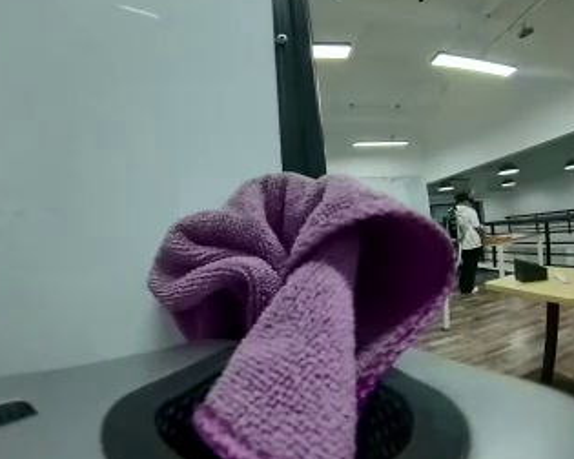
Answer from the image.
Q1. Ranking the spot at [512, 237] and the spot at [452, 115] by distance from the camera, which comes out farther?
A1. The more distant is the spot at [452, 115].

Q2. The spot at [543, 250] and the spot at [436, 117]: distance? [metres] No need to be exact.
A2. They're about 3.1 m apart.

Q3. What depth would a depth sensor at the camera report for the spot at [543, 250]? [metres] No need to be exact.
A3. Maybe 3.4 m.

Q4. Now determine: the spot at [203, 62] or the spot at [350, 95], which is farther from the camera?
A4. The spot at [350, 95] is deeper.

Q5. The spot at [436, 117] vs the spot at [234, 33]: how much deeper into the scene is the first? [metres] No need to be exact.
A5. Approximately 4.6 m.

Q6. The spot at [512, 237] is how far from the spot at [203, 62]? [metres] No need to be exact.
A6. Best guess: 4.7 m.

